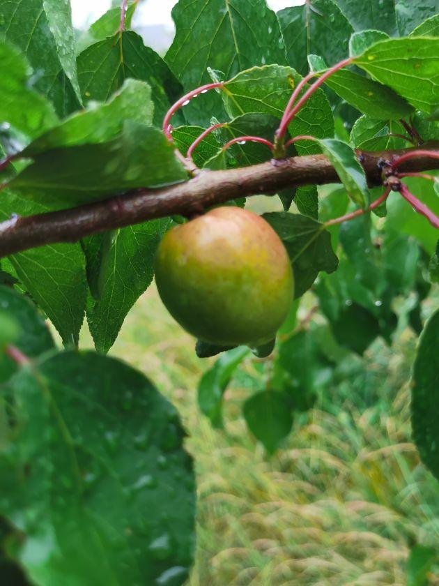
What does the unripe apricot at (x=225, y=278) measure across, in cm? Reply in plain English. The unripe apricot at (x=225, y=278) is roughly 3.9 centimetres across.
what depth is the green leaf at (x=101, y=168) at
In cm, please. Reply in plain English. The camera sees the green leaf at (x=101, y=168) at a depth of 26.0 centimetres.
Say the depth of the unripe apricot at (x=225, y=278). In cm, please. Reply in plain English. The scene depth at the unripe apricot at (x=225, y=278) is 25.9 centimetres.
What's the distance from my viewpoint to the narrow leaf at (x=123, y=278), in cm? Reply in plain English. The scene depth at the narrow leaf at (x=123, y=278) is 33.9 centimetres.
